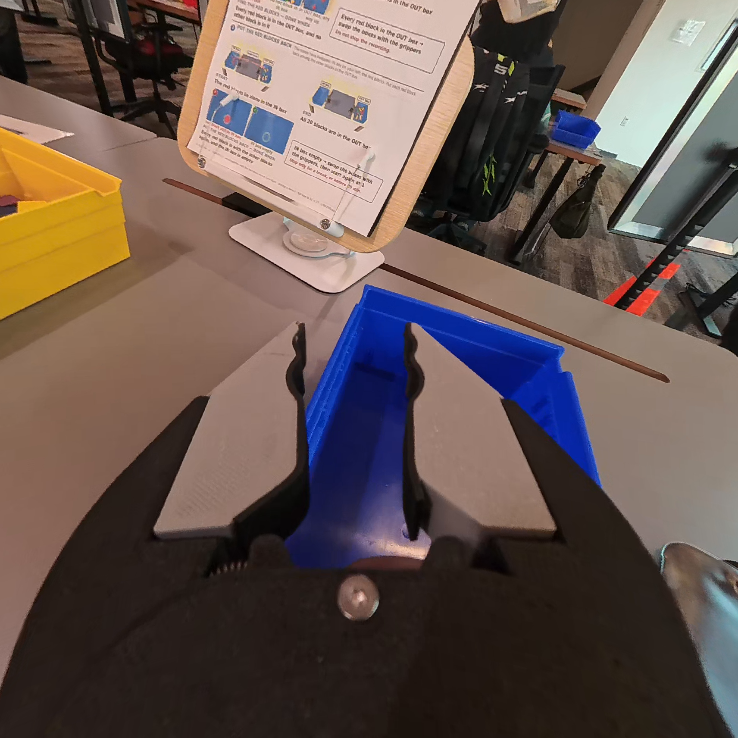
Guess how far the grey bench at 122,392 is from the lens. Report lengths in centimetres. No need to be exact. Answer: Depth: 33 cm.
farther from camera: the sheet stand at 323,92 than pixel 494,480? Answer: yep
Depth to the blue box at 471,347, please. Report lengths in centimetres. No need to be exact. Answer: About 38 cm from the camera.
How far back from the lens is pixel 681,182 in centimetres? No need to be exact. Answer: I'd say 63 cm.
